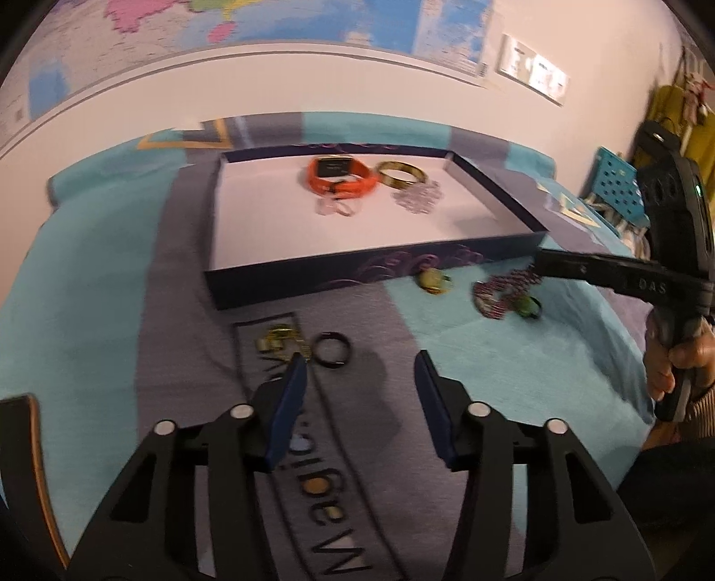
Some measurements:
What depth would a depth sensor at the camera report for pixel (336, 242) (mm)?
206 millimetres.
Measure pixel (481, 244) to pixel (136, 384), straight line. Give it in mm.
249 millimetres.
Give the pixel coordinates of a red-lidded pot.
This photo doesn't show any red-lidded pot.
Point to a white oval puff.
I can't find the white oval puff in this picture.
